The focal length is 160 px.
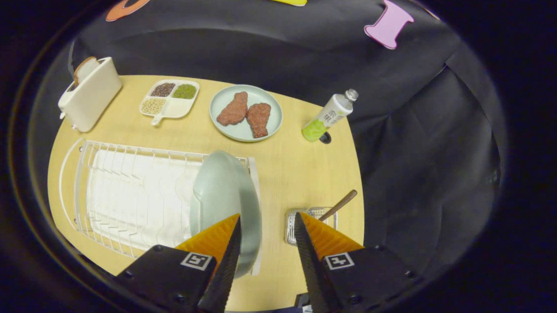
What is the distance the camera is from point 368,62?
1.452 feet

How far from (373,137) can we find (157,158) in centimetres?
98.4

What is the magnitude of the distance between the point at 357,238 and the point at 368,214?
17.71 inches

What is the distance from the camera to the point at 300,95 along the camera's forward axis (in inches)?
25.47

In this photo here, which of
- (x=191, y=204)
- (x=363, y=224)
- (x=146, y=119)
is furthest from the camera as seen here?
(x=363, y=224)

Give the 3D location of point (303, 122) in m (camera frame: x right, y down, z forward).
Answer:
(0.082, -0.127, 0.512)

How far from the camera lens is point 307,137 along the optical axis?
465 millimetres

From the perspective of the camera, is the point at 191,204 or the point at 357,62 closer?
the point at 191,204

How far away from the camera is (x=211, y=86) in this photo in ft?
1.47

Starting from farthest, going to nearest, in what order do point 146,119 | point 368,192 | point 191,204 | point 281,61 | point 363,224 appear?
1. point 368,192
2. point 281,61
3. point 363,224
4. point 146,119
5. point 191,204

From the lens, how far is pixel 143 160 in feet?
0.88

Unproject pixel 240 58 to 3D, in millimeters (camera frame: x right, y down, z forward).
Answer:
(-129, -389, 446)

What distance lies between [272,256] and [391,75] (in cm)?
84.9

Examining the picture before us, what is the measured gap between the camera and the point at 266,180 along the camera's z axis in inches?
14.87

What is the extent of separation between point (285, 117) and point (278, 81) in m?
0.21

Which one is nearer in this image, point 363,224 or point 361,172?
point 363,224

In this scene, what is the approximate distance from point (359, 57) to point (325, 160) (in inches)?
18.49

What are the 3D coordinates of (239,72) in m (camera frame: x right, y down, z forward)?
(-0.144, -0.360, 0.511)

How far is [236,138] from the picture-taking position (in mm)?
376

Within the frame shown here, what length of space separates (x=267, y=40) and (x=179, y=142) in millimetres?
442

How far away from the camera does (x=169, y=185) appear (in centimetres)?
27.7

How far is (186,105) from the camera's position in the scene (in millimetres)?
375

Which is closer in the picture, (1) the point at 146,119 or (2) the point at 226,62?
(1) the point at 146,119
